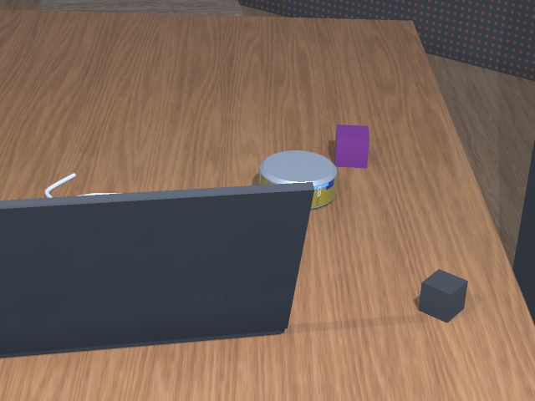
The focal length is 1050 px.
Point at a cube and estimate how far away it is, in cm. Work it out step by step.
Position in the image: (351, 146)
Edge pixels: (350, 166), (353, 125)
Span in pixels = √((353 − 350)² + (166 − 125)²) = 41 px
Physical span ≈ 4.9 cm
Distance from the camera = focal length × physical span ÷ span in pixels = 1050 × 4.9 ÷ 41 = 125.5 cm
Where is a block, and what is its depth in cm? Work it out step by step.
Position in the image: (442, 296)
Edge pixels: (421, 287), (464, 304)
Span in pixels = √((464 − 421)² + (304 − 287)²) = 46 px
Physical span ≈ 4.5 cm
Distance from the camera = focal length × physical span ÷ span in pixels = 1050 × 4.5 ÷ 46 = 102.7 cm
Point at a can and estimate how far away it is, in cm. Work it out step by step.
Position in the image: (301, 172)
Edge pixels: (266, 158), (335, 191)
Span in pixels = √((335 − 266)² + (191 − 158)²) = 76 px
Physical span ≈ 8.6 cm
Distance from the camera = focal length × physical span ÷ span in pixels = 1050 × 8.6 ÷ 76 = 118.8 cm
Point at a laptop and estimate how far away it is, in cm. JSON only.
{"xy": [149, 266], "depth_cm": 82.5}
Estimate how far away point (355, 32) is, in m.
1.641
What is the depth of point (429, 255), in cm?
105.8
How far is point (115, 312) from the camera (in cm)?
86.4
